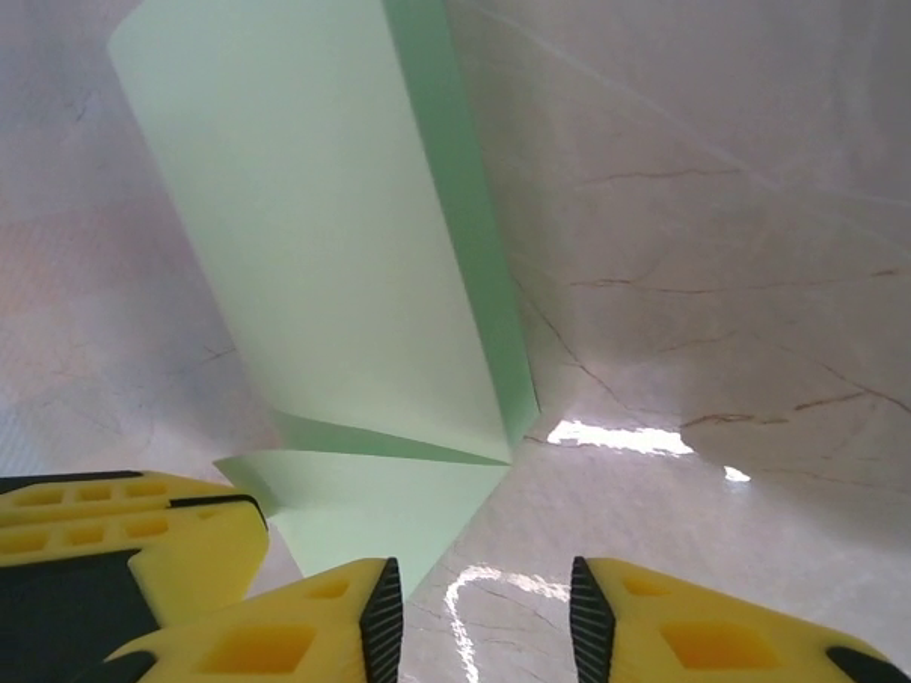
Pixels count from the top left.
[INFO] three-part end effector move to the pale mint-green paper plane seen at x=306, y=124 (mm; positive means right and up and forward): -35, 63, 58
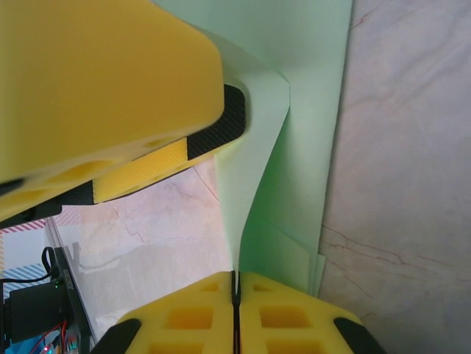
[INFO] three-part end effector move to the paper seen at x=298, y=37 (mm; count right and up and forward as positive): 17, 72, 23
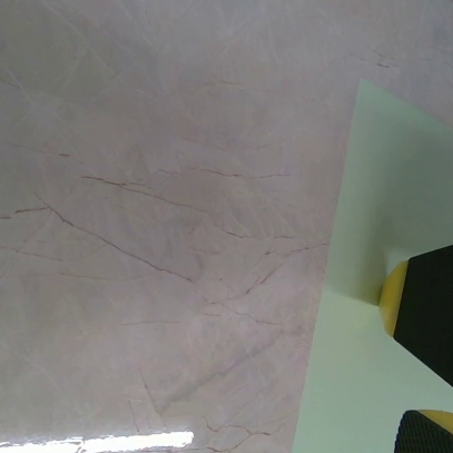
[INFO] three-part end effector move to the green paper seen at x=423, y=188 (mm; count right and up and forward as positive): 131, 9, 160
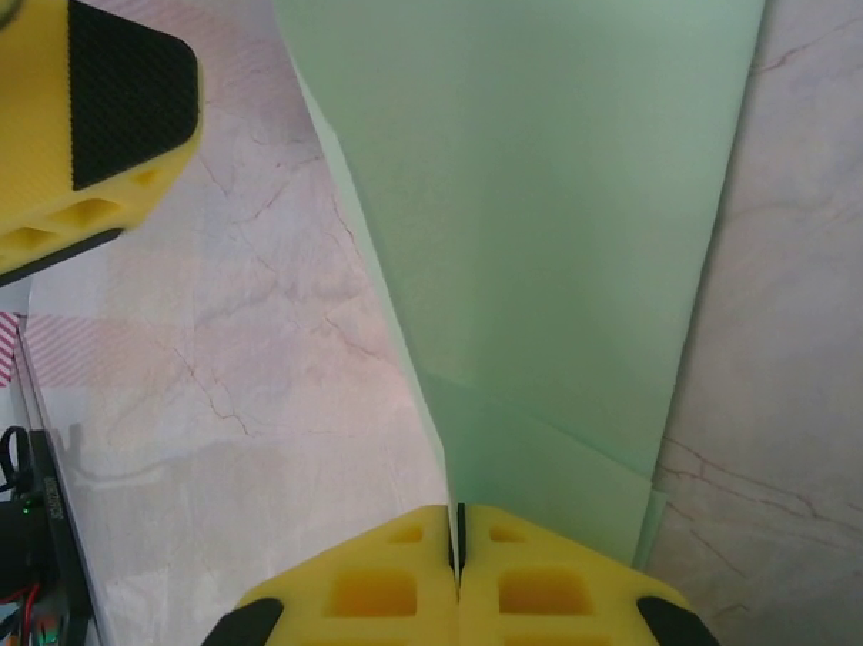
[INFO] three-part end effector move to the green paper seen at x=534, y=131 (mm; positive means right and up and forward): 13, 60, 32
